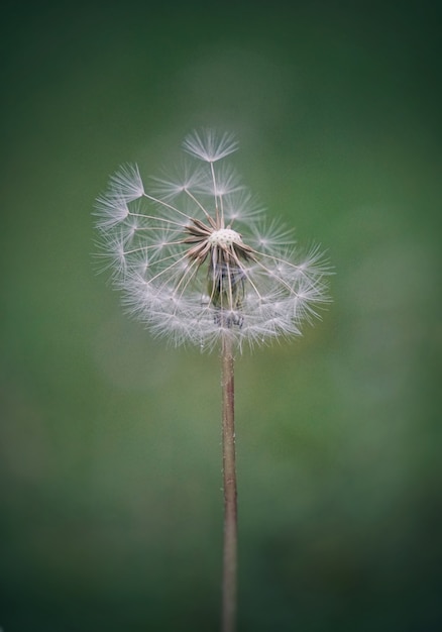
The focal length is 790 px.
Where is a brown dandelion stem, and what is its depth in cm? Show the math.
Position in the image: (229, 490)
Endpoints: (227, 334), (229, 631)
Size in the image = sqrt((229 - 227)^2 + (631 - 334)^2) = 297 px
Actual size: about 5.3 cm
Depth = focal length * actual size / size in the image = 790 * 5.3 / 297 = 14.1 cm
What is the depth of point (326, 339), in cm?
19.2
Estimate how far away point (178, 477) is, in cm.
19.2
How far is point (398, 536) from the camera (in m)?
0.188
